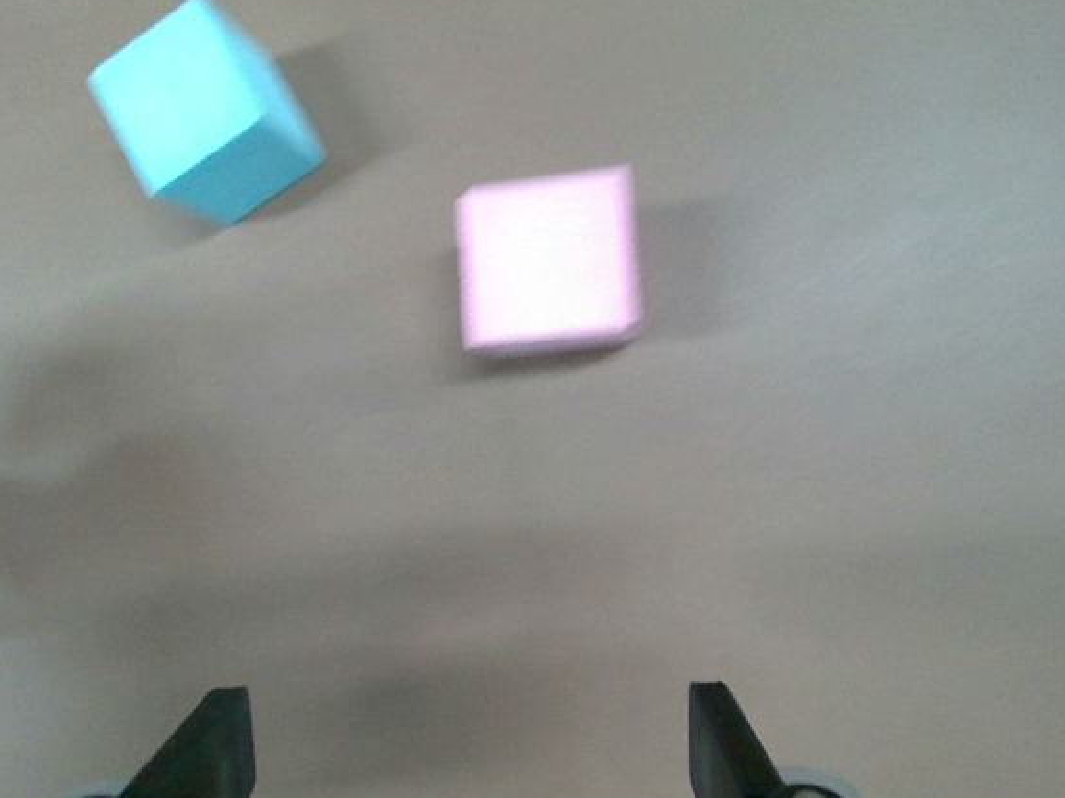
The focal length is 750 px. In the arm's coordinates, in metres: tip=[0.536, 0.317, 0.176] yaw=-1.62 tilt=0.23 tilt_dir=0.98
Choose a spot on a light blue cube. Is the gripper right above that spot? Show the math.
Light blue cube: at (208, 108)
Where the gripper would land: (571, 553)
Offset right in the image ≈ -0.136 m
Offset up in the image ≈ 0.188 m
Image right, in the arm's axes = (cos(yaw), sin(yaw)) = (cos(-1.62), sin(-1.62)) = (-0.049, -0.999)
Image up, in the arm's axes = (-sin(yaw), cos(yaw)) = (0.999, -0.049)
Move = offset right × image right + offset up × image up = -0.136 × (-0.049, -0.999) + 0.188 × (0.999, -0.049) = (0.194, 0.127) m
New position = tip + move = (0.536, 0.317) + (0.194, 0.127) = (0.730, 0.444) m
Distance to move = √(0.194² + 0.127²) = 0.232 m
Lined up (within 0.02 m)? 0.232 ≥ 0.02, so no
